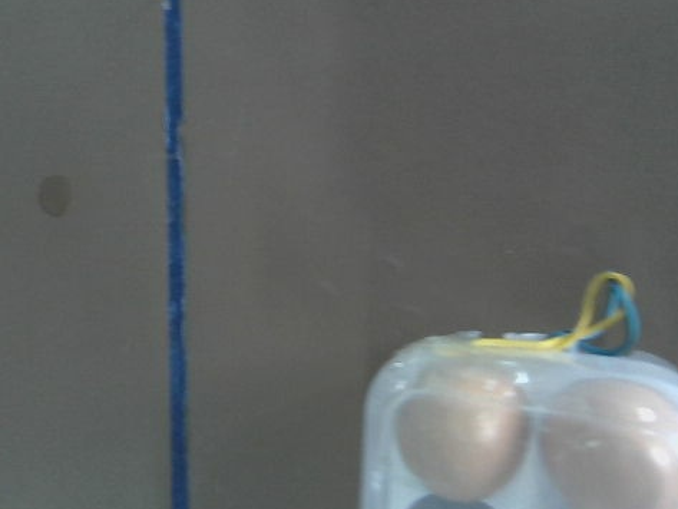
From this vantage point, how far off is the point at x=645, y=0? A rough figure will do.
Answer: Approximately 23 centimeters
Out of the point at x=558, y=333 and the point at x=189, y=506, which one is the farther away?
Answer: The point at x=189, y=506
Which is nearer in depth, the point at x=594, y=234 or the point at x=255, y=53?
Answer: The point at x=594, y=234
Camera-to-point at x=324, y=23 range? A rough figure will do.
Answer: Approximately 28 centimeters
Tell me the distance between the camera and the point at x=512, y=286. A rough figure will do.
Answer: Approximately 25 centimeters
